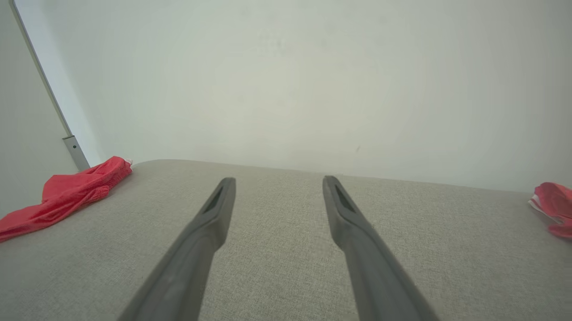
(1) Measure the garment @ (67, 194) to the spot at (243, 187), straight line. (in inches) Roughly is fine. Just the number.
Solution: 12
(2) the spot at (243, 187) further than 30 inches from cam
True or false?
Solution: False
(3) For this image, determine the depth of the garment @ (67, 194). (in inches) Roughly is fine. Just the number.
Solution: 14
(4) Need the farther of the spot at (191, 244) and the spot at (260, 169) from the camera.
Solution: spot at (260, 169)
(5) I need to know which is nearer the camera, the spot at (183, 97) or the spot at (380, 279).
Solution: spot at (380, 279)
